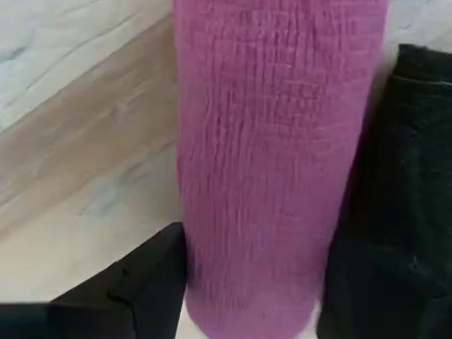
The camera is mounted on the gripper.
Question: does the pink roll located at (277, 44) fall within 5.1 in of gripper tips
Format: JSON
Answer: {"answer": true}

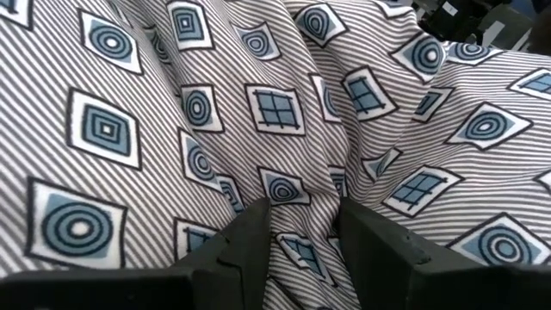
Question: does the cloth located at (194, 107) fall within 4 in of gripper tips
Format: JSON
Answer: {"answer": true}

